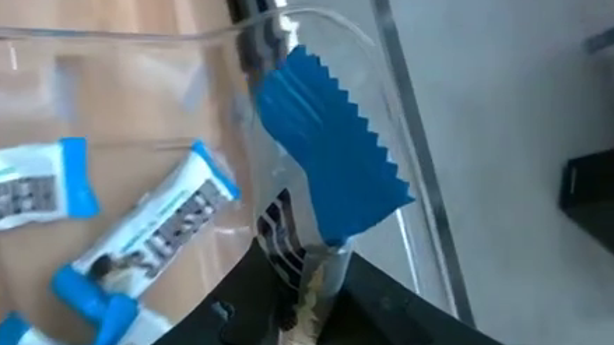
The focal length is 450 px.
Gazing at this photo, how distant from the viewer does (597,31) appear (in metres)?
2.51

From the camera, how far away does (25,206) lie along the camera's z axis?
6.58 inches

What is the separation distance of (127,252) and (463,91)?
5.657 feet

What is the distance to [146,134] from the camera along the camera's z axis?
8.60 inches

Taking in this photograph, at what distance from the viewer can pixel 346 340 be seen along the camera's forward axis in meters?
0.08

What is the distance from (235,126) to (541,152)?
196.3 centimetres

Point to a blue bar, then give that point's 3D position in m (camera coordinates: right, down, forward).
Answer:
[323, 168], at (0.002, -0.001, 0.075)

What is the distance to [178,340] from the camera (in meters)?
0.06

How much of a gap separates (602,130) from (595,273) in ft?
2.34

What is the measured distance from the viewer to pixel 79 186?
18.0 centimetres

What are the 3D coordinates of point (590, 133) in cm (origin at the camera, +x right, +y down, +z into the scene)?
(128.7, -17.7, 220.8)

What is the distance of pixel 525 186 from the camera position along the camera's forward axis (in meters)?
1.83

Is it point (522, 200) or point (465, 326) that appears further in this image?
point (522, 200)

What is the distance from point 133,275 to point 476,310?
152.0 cm

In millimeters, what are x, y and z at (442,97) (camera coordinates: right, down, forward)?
(474, -266, 1673)

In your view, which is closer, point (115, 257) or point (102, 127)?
point (115, 257)

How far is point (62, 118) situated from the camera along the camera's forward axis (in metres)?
0.20

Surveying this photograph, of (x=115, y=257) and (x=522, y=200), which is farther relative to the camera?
(x=522, y=200)
